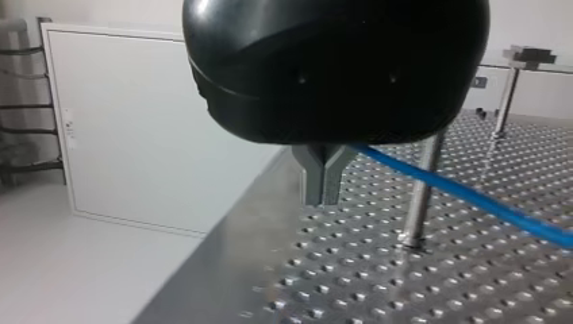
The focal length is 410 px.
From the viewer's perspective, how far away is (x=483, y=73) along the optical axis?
3.529ft

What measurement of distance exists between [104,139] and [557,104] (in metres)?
1.393

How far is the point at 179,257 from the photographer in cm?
138.5

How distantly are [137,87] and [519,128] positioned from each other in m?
1.125

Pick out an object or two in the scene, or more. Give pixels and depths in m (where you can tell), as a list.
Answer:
- plain white wall panel [154,128]: 1.371 m
- blue cable [465,196]

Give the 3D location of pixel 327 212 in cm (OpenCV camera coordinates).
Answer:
(2.8, 2.9, 31.2)

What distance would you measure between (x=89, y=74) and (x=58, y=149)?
1.830 ft

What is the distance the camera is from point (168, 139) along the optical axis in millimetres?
1377

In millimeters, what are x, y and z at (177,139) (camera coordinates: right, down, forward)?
(-378, -117, 1368)

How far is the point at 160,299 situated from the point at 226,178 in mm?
1185

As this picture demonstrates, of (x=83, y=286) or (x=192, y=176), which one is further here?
(x=192, y=176)

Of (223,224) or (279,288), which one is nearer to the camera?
(279,288)

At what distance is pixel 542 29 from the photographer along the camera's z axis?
119.6cm

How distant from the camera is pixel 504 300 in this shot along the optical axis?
0.229 meters

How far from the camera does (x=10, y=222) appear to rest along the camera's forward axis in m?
1.520

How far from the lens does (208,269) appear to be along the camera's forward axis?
0.774 feet

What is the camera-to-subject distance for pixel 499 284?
0.807ft

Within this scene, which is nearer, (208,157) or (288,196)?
(288,196)
